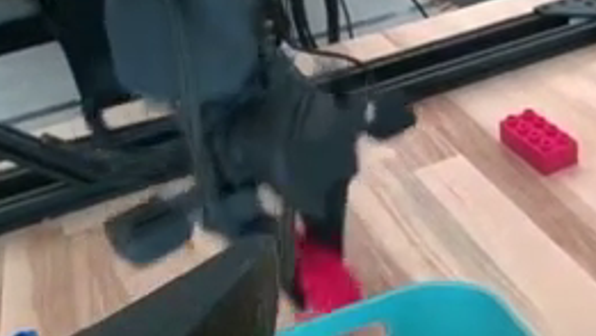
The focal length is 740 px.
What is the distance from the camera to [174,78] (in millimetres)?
325

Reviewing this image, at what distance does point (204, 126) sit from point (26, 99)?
2.763 metres

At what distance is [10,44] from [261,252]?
932 mm

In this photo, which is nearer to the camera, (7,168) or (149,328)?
(149,328)

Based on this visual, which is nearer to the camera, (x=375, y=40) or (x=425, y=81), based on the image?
(x=425, y=81)

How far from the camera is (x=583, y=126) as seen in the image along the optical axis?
583mm

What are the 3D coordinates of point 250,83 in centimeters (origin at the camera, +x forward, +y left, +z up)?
(34.7, 2.1, 3.9)

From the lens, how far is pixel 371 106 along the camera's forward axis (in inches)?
17.54

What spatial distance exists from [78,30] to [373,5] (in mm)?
2255

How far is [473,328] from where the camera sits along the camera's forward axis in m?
0.348

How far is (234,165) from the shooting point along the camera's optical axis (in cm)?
39.1

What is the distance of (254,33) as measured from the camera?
324mm

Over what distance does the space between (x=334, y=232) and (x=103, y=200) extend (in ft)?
0.838

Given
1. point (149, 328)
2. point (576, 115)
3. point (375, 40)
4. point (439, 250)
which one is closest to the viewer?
point (149, 328)

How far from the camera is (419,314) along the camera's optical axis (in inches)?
14.01

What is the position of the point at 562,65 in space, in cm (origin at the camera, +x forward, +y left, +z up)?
(68.3, -25.6, 9.9)

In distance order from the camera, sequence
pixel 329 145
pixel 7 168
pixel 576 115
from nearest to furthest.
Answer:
pixel 329 145 < pixel 576 115 < pixel 7 168

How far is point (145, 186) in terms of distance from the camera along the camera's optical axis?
0.635m

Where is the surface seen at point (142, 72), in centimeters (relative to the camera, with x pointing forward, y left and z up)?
(32.5, 6.4, 4.1)

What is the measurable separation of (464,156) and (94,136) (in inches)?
13.63

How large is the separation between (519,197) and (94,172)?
0.337m

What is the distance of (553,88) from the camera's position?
648 millimetres
